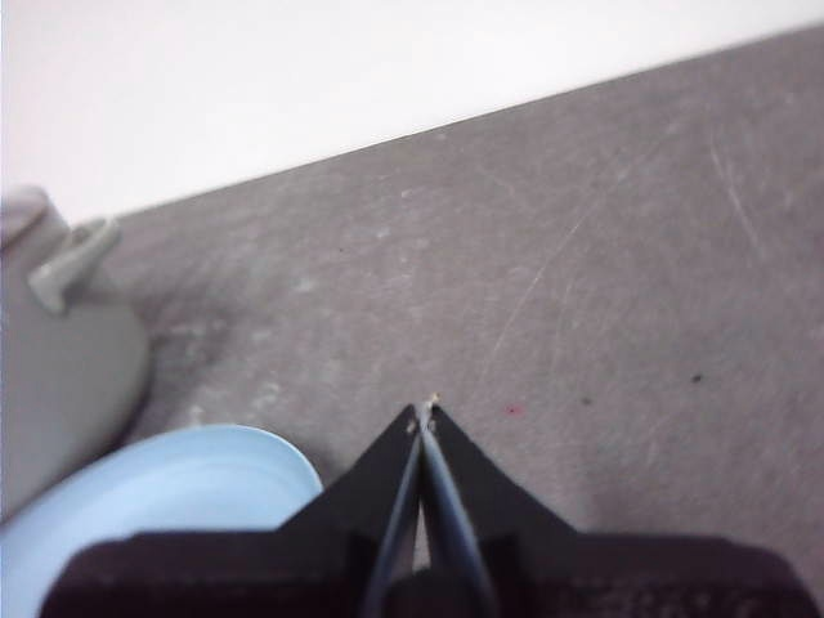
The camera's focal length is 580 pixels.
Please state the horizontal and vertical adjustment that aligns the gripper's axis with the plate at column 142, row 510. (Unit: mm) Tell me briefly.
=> 148 millimeters left and 140 millimeters down to line up with the plate at column 142, row 510.
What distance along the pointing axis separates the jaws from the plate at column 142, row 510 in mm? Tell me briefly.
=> 134 millimeters more.
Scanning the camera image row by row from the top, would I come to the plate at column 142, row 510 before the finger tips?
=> No.
